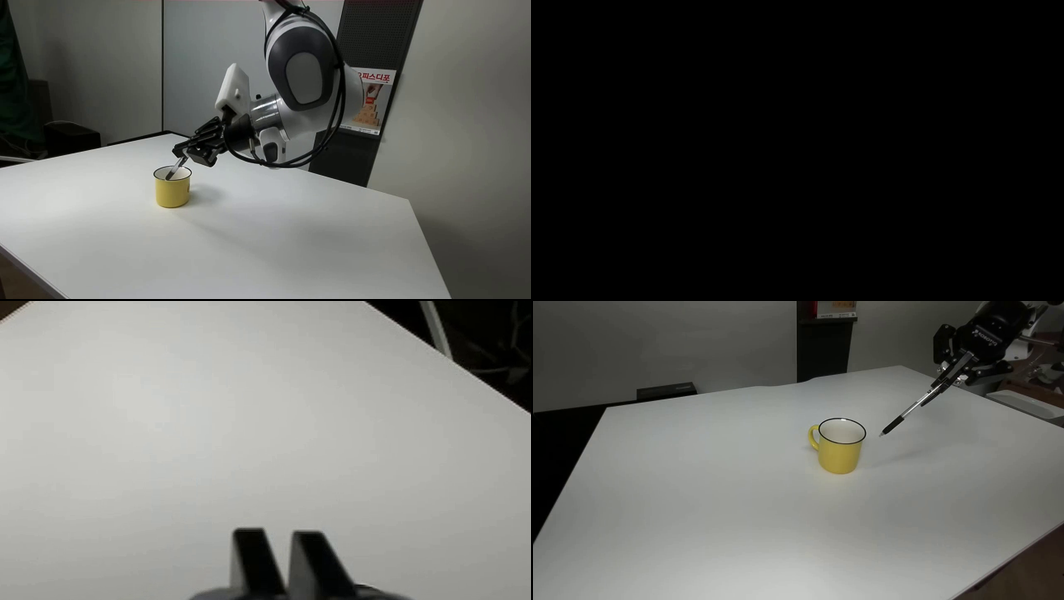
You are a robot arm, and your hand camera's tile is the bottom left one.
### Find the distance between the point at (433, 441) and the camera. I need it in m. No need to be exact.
0.68

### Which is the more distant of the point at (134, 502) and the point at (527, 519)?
point at (527, 519)

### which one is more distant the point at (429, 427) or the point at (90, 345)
point at (429, 427)

